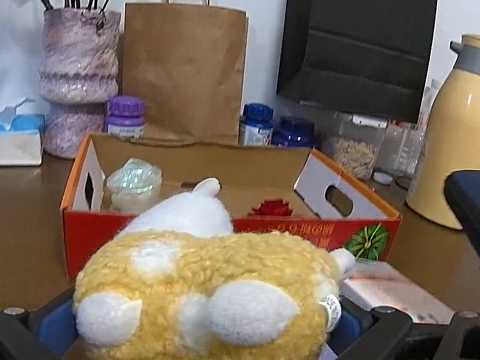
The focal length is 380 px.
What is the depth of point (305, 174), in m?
0.55
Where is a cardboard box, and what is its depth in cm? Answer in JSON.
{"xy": [335, 208], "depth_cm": 46.6}
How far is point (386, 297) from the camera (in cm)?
23.8
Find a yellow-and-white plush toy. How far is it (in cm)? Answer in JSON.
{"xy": [179, 298], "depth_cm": 10.5}
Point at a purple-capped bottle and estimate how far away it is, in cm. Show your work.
Location: (125, 120)
Endpoints: (106, 115), (144, 117)
Apparent span = sqrt((144 - 106)^2 + (117 - 115)^2) = 38 px
Physical span ≈ 5.8 cm
Depth = focal length * physical span / apparent span = 380 * 5.8 / 38 = 58.0 cm
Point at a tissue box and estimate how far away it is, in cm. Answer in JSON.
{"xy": [17, 146], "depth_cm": 52.3}
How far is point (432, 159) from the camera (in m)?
0.52
